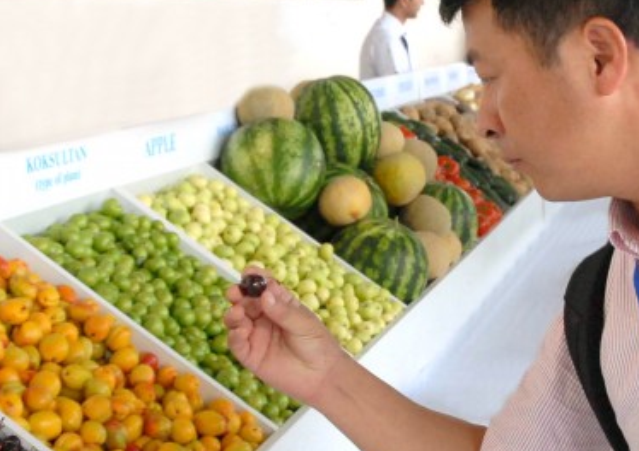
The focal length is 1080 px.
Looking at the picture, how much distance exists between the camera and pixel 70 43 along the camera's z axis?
5052 millimetres

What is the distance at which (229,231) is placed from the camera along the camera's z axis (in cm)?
319

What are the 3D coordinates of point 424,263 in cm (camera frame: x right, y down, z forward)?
(33, 12, 334)

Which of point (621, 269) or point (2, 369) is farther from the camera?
point (2, 369)

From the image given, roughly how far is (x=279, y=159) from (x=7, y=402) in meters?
1.61

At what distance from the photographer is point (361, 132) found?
3921 mm

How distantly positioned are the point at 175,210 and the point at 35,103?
218 centimetres

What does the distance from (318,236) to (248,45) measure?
329cm

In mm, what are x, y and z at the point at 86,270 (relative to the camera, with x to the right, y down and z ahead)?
(-539, 104, 2563)

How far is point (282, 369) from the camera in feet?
4.49

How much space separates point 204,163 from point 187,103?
8.81 feet

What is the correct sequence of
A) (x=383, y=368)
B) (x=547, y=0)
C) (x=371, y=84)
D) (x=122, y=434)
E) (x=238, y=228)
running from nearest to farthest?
(x=547, y=0), (x=122, y=434), (x=383, y=368), (x=238, y=228), (x=371, y=84)

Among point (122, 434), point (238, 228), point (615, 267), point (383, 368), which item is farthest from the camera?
point (238, 228)

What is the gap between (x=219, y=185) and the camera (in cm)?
341

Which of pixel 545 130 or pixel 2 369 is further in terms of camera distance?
pixel 2 369

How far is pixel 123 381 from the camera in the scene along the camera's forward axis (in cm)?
225

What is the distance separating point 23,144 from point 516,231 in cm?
224

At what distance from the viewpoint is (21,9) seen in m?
4.69

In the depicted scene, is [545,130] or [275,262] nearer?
[545,130]

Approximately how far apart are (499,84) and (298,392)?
0.55 m

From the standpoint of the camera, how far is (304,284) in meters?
2.97

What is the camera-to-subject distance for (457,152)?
4.95 metres

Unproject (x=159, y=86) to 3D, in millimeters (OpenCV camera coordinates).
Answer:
(-850, -748, 5867)
